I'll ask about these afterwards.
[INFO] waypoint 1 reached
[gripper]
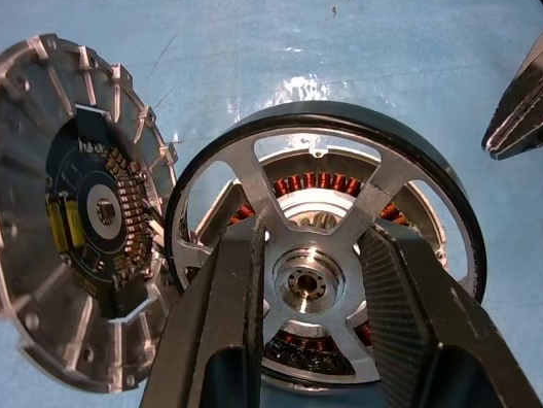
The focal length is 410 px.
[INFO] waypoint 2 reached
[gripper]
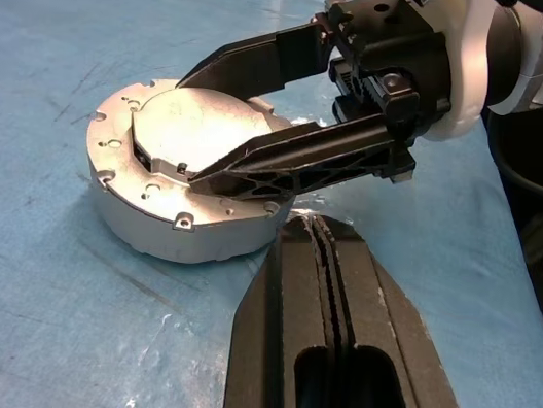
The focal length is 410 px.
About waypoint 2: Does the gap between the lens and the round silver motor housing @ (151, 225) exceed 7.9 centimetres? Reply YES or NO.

YES

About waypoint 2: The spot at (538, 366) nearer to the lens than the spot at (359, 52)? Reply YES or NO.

NO

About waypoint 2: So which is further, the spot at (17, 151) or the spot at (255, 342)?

The spot at (17, 151)

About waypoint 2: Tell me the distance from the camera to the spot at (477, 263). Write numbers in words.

Twenty-one centimetres

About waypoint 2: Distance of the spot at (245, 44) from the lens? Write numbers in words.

Eighteen centimetres

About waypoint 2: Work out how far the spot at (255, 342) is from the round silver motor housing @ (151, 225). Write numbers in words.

Ten centimetres

